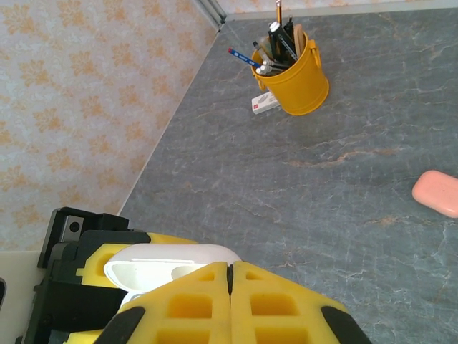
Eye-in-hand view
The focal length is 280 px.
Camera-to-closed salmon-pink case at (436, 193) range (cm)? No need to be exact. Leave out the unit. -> 33
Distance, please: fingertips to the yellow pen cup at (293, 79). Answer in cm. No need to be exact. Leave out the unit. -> 38
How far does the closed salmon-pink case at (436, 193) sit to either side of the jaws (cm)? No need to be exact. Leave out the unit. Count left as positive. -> -24
